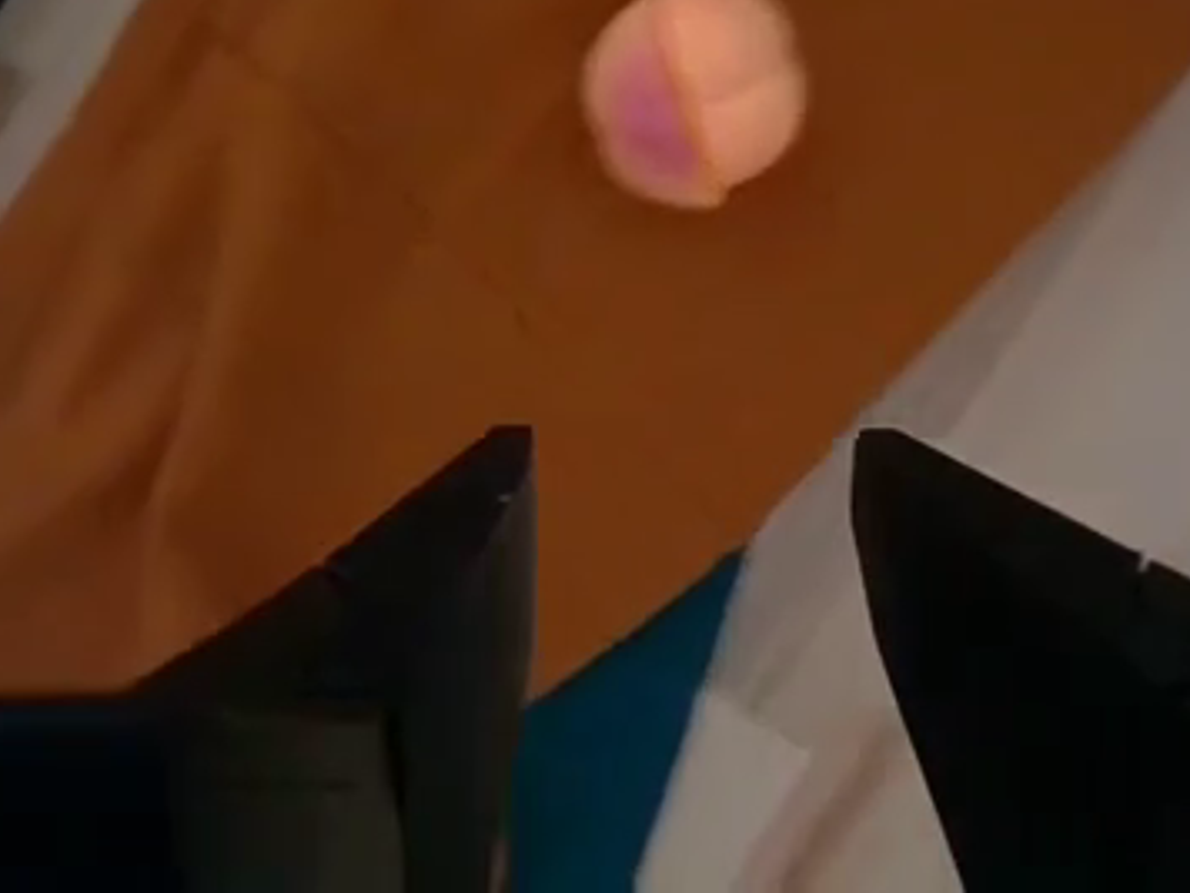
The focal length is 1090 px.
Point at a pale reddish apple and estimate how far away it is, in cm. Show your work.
Location: (696, 85)
Edges: (608, 177), (780, 4)
Size in pixels = √((780 − 608)² + (177 − 4)²) = 244 px
True size ≈ 5.7 cm
Depth = focal length × true size ÷ size in pixels = 1090 × 5.7 ÷ 244 = 25.5 cm
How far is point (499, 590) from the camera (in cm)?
8.5
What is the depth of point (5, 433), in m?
0.28
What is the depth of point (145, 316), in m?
0.28
